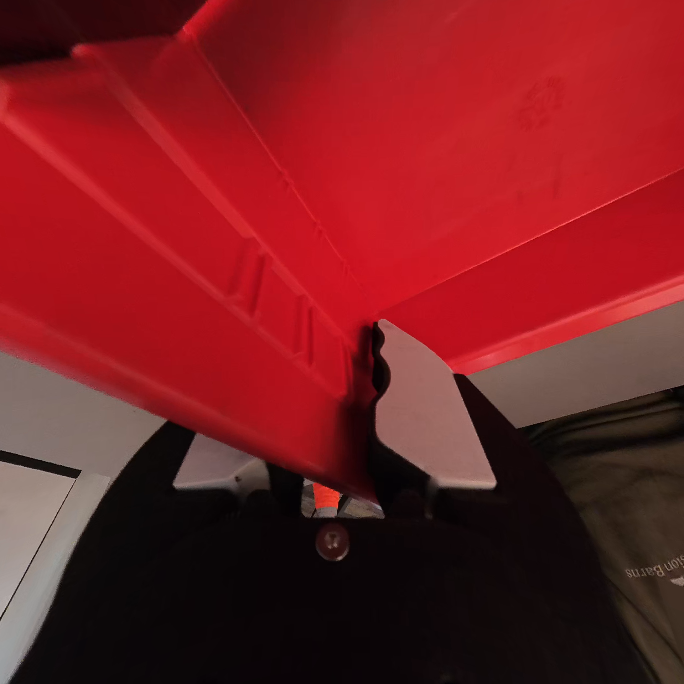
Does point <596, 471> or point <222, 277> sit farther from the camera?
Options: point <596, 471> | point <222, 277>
point <596, 471>
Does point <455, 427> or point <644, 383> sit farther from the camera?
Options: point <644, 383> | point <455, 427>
point <644, 383>
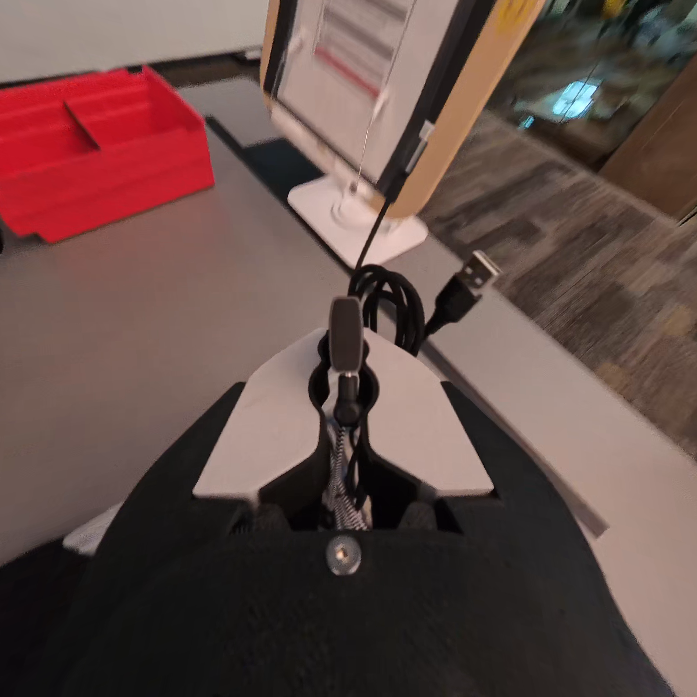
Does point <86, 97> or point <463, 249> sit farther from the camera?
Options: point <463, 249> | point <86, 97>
point <463, 249>
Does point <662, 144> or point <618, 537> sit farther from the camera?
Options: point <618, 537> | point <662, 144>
point <662, 144>
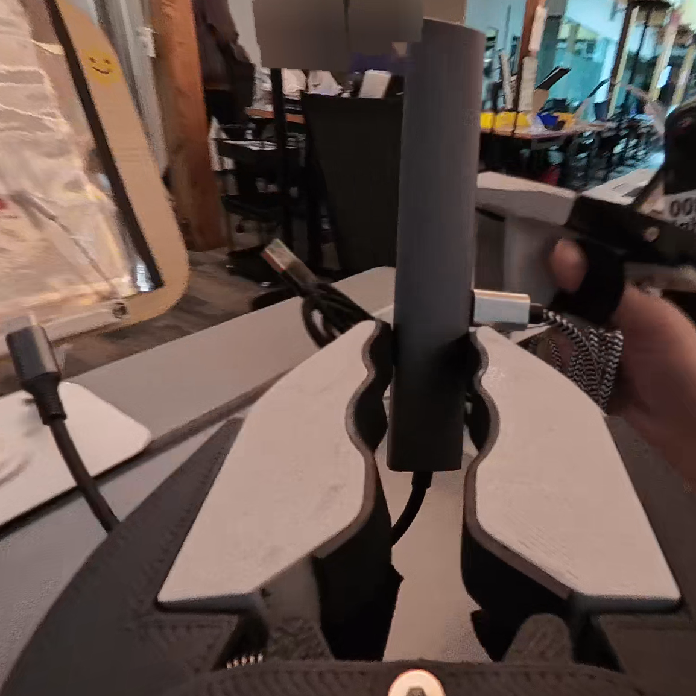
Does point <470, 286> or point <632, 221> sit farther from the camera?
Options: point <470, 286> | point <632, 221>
point <632, 221>
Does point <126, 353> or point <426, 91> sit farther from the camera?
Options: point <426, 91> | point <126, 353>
point <126, 353>
